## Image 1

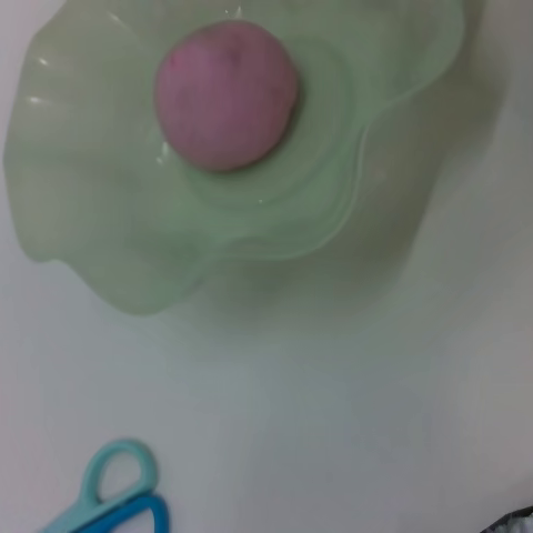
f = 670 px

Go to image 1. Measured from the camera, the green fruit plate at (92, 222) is 29.8cm away.
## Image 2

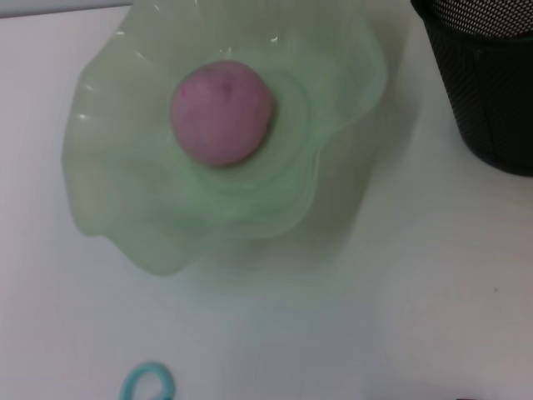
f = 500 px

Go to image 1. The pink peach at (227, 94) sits 27.5cm from the camera.
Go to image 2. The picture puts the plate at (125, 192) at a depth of 31.9cm.
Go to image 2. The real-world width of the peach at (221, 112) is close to 6.5cm.
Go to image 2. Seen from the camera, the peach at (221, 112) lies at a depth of 29.0cm.
